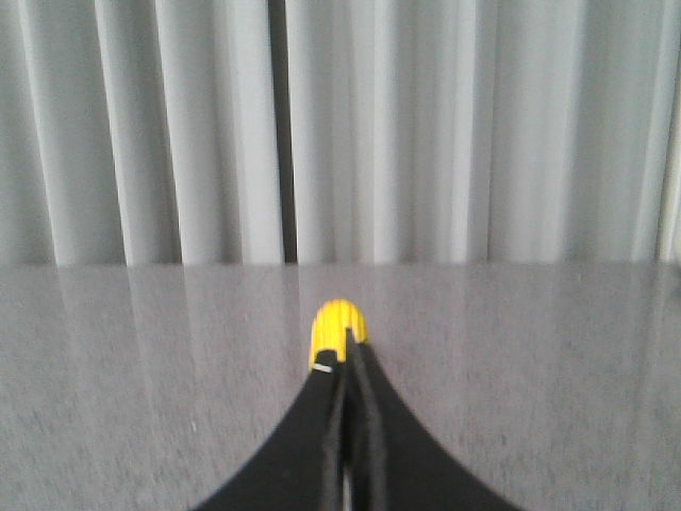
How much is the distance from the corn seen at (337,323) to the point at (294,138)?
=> ~364 millimeters
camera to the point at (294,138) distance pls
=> ~732 millimeters
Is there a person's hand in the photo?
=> No, there isn't.
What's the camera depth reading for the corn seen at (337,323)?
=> ~443 millimeters
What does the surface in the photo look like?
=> A flat, speckled grey surface
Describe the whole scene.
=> A yellow object with a rounded top and ridges, which may be a toy corn, is on a speckled grey surface. Pale, vertically pleated material like a curtain hangs behind it. The dark fingers of a gripper reach up from the bottom of the view, with their tips in front of the yellow object.
